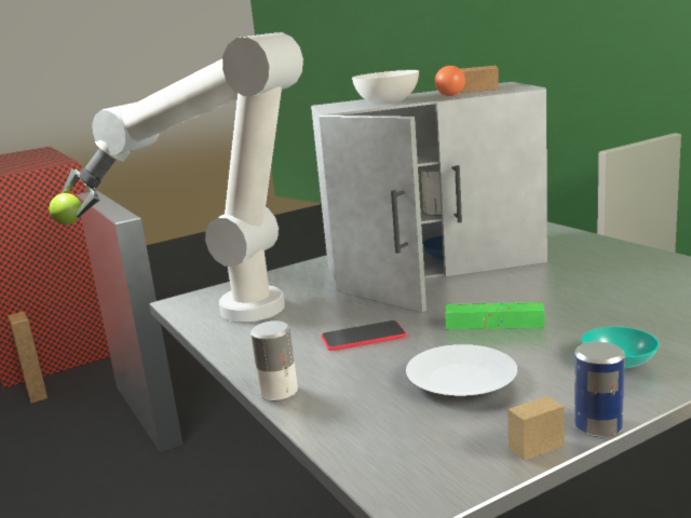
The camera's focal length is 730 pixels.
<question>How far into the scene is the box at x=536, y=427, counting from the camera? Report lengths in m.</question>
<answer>The camera sees the box at x=536, y=427 at a depth of 1.00 m.</answer>
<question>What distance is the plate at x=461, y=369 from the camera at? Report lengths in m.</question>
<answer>In this image, the depth of the plate at x=461, y=369 is roughly 1.27 m.</answer>
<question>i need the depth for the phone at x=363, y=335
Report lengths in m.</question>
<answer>The depth at the phone at x=363, y=335 is 1.43 m.</answer>
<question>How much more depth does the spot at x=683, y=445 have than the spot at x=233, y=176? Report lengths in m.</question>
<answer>The spot at x=683, y=445 is more remote from the camera than the spot at x=233, y=176 by 1.07 m.</answer>
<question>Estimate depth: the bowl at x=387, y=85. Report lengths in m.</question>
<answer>The bowl at x=387, y=85 sits 1.60 m from the camera.</answer>
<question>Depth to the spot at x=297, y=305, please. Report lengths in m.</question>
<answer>The distance from the camera to the spot at x=297, y=305 is 1.63 m.</answer>
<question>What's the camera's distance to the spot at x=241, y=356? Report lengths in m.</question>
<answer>From where the picture was taken, the spot at x=241, y=356 is about 1.41 m away.</answer>
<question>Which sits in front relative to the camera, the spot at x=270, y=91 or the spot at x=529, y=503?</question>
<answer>In the depth comparison of the spot at x=270, y=91 and the spot at x=529, y=503, the closer one is the spot at x=270, y=91.</answer>
